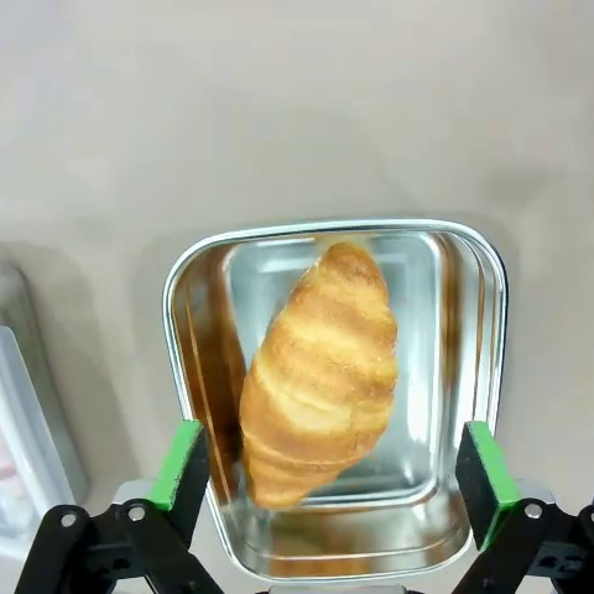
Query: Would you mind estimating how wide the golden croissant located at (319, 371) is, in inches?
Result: It's about 2.5 inches across.
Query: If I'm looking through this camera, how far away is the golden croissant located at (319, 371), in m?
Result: Depth: 0.174 meters.
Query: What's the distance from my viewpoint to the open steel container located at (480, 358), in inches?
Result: 7.2 inches from the camera.
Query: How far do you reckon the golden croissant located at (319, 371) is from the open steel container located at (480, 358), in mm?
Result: The distance is about 69 millimeters.
